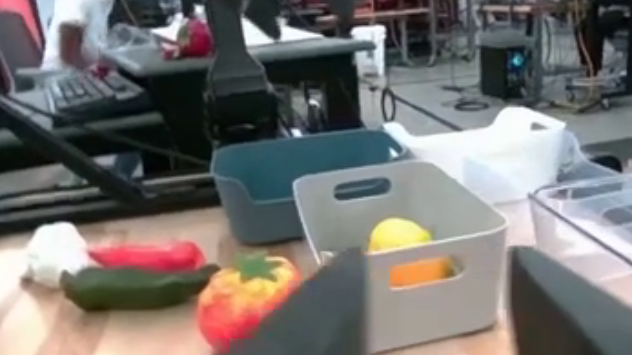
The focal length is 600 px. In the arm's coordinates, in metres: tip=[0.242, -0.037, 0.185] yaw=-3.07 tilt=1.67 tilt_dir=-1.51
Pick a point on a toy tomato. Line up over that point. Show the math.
Toy tomato: pixel (252, 286)
Spot straight below the gripper: below the image
Offset right in the image ≈ -0.108 m
Offset up in the image ≈ 0.271 m
Image right, in the arm's axes = (cos(yaw), sin(yaw)) = (cos(-3.07), sin(-3.07)) = (-0.997, -0.072)
Image up, in the arm's axes = (-sin(yaw), cos(yaw)) = (0.072, -0.997)
Move = offset right × image right + offset up × image up = -0.108 × (-0.997, -0.072) + 0.271 × (0.072, -0.997) = (0.127, -0.262) m
Goal = tip + move = (0.242, -0.037) + (0.127, -0.262) = (0.369, -0.299) m
Distance to move = √(0.127² + (-0.262)²) = 0.291 m
Lined up before moving (within 0.02 m)? 0.291 ≥ 0.02, so no
